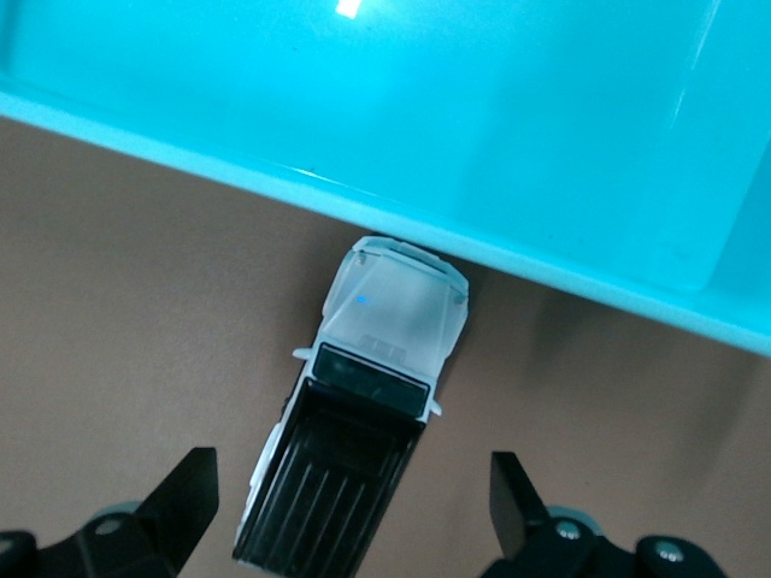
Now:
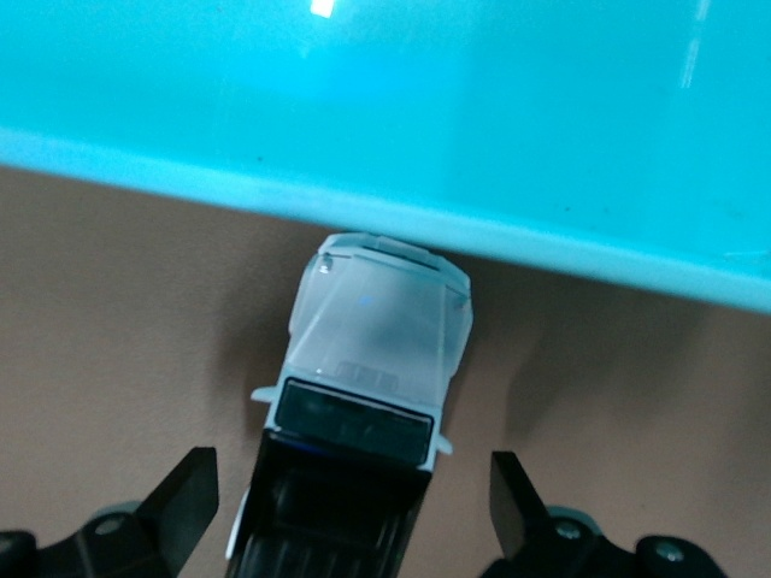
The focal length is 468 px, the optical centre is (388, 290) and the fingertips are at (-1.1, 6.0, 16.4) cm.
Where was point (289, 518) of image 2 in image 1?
[315, 446]
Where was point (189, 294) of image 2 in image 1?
[247, 267]
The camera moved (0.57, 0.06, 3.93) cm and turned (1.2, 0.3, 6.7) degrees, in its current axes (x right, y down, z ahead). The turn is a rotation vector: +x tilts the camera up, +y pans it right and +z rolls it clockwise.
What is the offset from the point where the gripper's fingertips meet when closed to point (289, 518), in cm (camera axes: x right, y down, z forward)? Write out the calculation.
Same point in image 1: (315, 446)
Lens distortion: small
Corrected for the turn = (315, 446) rotated by (-1.2, -0.3, -6.7) degrees = (331, 465)
Shift in y = 465 − 518 = -53 px
Pixels from centre = 465 − 290 = 175 px
Depth = (focal length × move down − pixels from centre × move ahead) / shift = (468 × 0.06 − 175 × 3.93) / (-53) = (28.08 − 687.75) / (-53) = -659.67 / (-53) = 12.4 cm
Right of the camera = (x − centre x) × depth / focal length = (289 − 388) × 12.4 / 468 = -2.6 cm
Down from the camera = (y − centre y) × depth / focal length = (518 − 290) × 12.4 / 468 = 6.0 cm
From the fingertips = (right, down, depth) − fingertips = (-2.6, 6.0, 12.4) − (-1.1, 6.0, 16.4) = (-1.5, 0.0, -4.0) cm
Between the fingers? maybe
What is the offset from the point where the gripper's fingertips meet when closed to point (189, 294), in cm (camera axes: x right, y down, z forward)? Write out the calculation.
Same point in image 1: (247, 267)
Lens distortion: small
Corrected for the turn = (247, 267) rotated by (-1.2, -0.3, -6.7) degrees = (243, 294)
Shift in x = 243 − 189 = 54 px
Pixels from centre = 243 − 388 = -145 px
Depth = (focal length × move right − pixels from centre × move ahead) / shift = (468 × 0.57 − (-145) × 3.93) / 54 = (266.76 − (-569.85)) / 54 = 836.61 / 54 = 15.5 cm
Right of the camera = (x − centre x) × depth / focal length = (189 − 388) × 15.5 / 468 = -6.6 cm
Down from the camera = (y − centre y) × depth / focal length = (294 − 290) × 15.5 / 468 = 0.1 cm
From the fingertips = (right, down, depth) − fingertips = (-6.6, 0.1, 15.5) − (-1.1, 6.0, 16.4) = (-5.5, -5.9, -0.9) cm
Between the fingers? no
